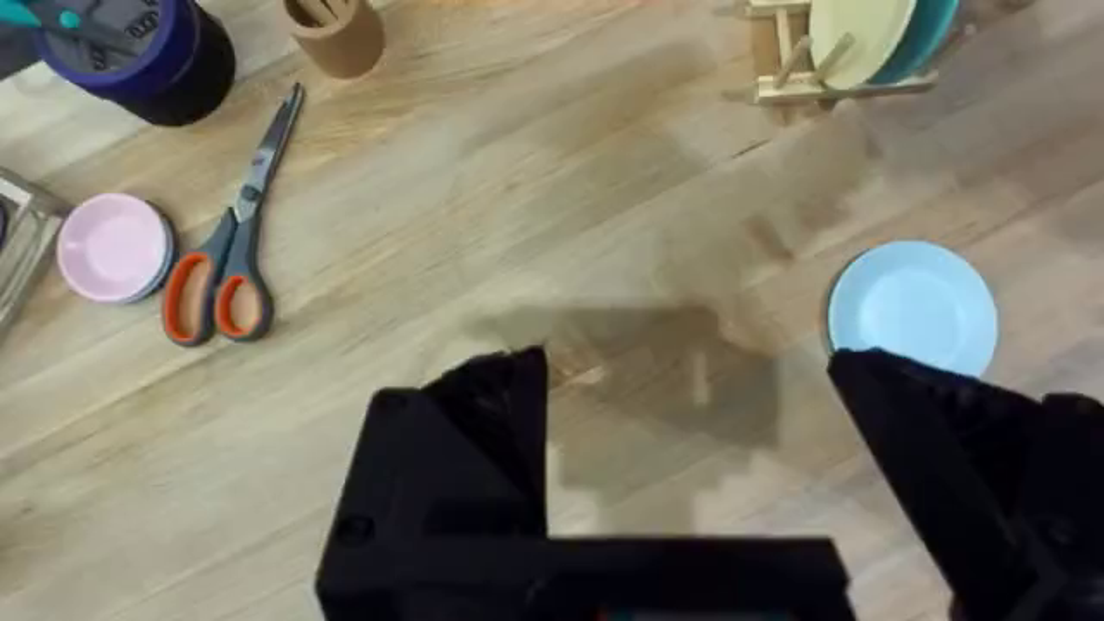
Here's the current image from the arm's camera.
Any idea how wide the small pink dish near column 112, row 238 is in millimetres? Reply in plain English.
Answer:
Maybe 81 millimetres.
